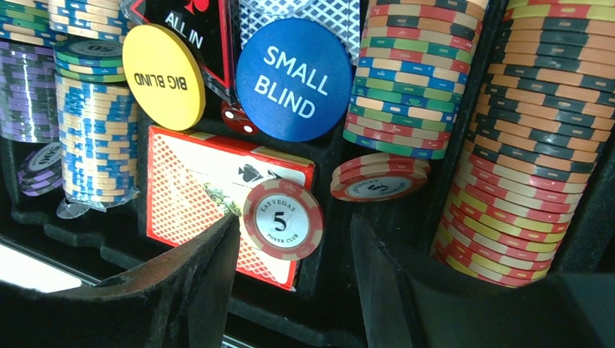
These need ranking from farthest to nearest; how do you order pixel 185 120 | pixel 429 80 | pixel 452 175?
pixel 185 120 → pixel 452 175 → pixel 429 80

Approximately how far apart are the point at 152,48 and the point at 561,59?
0.149m

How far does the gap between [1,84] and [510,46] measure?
229 mm

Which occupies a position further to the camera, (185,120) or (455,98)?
(185,120)

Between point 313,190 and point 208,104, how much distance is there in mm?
67

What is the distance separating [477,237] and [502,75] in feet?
0.177

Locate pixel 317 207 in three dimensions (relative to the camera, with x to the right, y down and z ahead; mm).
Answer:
(4, 15, 143)

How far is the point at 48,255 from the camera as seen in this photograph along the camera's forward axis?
183mm

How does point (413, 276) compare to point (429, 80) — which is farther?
point (429, 80)

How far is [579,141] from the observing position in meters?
0.094

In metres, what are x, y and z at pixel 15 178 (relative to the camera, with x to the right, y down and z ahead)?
(-0.181, 0.003, 0.198)

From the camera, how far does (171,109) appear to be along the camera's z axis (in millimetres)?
152

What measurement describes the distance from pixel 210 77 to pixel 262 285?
0.343ft

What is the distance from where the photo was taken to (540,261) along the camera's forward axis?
108mm

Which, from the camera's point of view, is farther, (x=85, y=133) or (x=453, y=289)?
(x=85, y=133)

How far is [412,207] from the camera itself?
148mm

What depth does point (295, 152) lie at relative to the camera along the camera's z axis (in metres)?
0.150

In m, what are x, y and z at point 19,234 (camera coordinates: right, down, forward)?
(-0.175, 0.037, 0.194)

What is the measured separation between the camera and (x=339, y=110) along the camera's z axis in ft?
0.427

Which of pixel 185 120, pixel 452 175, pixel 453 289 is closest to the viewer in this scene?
pixel 453 289

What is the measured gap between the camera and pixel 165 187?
17.1 centimetres

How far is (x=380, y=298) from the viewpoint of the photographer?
0.315 feet

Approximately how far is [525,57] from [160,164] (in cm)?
16.1
